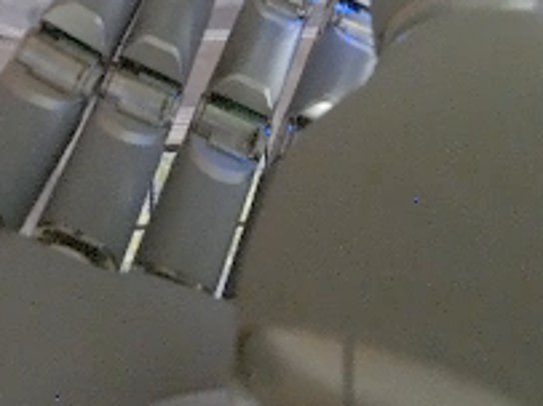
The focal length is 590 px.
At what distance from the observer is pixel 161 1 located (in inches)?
4.42

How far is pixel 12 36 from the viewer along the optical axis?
49.1cm

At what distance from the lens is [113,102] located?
0.339 ft

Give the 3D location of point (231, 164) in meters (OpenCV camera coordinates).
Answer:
(-0.008, -0.007, 0.112)

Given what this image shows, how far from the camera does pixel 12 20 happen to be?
48.9 centimetres

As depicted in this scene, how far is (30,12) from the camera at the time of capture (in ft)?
1.613

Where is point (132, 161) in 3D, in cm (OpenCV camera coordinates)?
(-2.5, -0.7, 10.3)

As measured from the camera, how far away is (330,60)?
0.125 m

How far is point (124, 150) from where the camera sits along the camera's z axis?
0.336 ft

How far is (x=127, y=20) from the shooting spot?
109 mm

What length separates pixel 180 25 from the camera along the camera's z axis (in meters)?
0.113
